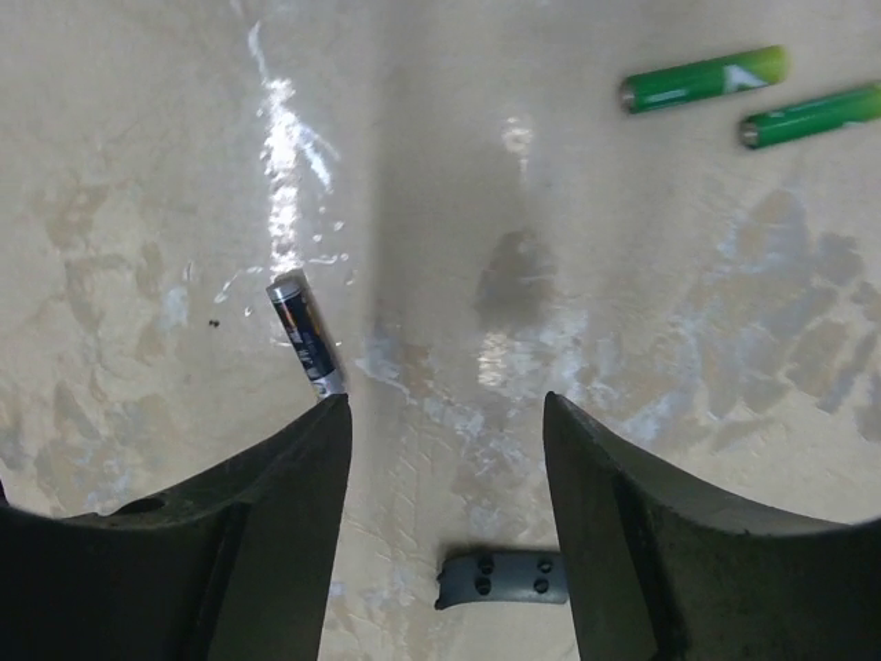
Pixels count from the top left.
In the real world, the longest dimension of the small battery located at (750, 69) is about 4.6cm.
Relative to the camera, the small battery located at (750, 69) sits at a depth of 14.7cm.
